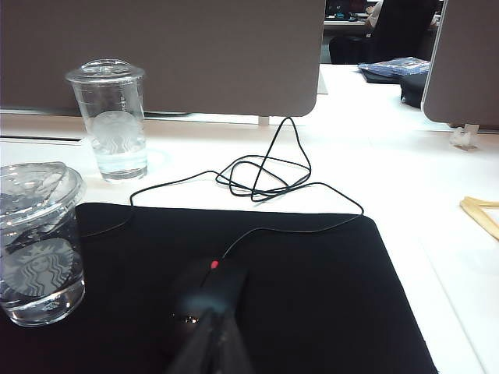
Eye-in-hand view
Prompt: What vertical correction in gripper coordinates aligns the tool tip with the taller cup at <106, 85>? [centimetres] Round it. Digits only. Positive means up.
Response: -4

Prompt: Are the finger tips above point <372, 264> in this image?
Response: no

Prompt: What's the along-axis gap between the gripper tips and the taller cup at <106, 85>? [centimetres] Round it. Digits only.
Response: 36

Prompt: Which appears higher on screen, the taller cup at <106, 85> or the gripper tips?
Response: the taller cup at <106, 85>

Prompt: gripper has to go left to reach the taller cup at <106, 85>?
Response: yes

